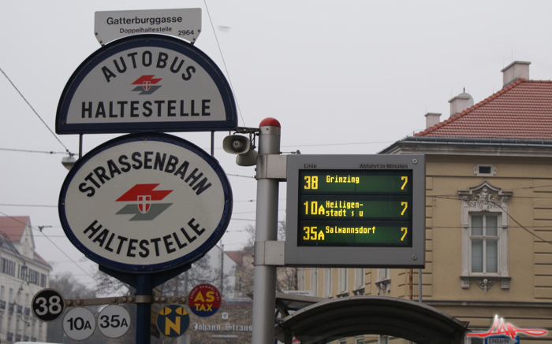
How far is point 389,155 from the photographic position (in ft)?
17.4

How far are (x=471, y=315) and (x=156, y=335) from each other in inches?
615

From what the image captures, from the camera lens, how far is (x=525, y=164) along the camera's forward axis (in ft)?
91.9

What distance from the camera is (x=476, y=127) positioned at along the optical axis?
29453 millimetres

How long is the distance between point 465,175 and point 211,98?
25460 millimetres

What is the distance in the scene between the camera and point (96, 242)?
11.2 feet

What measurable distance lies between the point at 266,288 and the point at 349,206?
89 centimetres

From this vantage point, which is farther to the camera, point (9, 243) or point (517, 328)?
point (9, 243)

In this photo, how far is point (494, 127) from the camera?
29.5 m

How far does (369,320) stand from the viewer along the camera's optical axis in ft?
37.5

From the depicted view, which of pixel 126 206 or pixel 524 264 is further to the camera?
pixel 524 264

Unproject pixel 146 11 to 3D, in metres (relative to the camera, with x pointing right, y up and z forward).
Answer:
(-0.73, 0.91, 4.00)

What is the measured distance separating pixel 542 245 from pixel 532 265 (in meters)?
0.85

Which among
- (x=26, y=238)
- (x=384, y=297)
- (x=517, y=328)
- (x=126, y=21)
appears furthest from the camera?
(x=26, y=238)

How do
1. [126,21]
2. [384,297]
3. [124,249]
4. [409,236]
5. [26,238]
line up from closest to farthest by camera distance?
[124,249], [126,21], [409,236], [384,297], [26,238]

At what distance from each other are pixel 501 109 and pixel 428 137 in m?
4.90

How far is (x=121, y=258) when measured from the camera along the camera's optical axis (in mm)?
3365

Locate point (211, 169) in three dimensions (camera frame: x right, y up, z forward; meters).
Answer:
(-0.31, 0.01, 3.41)

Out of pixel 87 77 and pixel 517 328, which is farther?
pixel 517 328

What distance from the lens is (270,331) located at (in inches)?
217

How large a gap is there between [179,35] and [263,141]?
1557mm

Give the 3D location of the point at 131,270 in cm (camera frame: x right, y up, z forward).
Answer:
(-68, -47, 336)

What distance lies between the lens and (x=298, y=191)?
5402mm
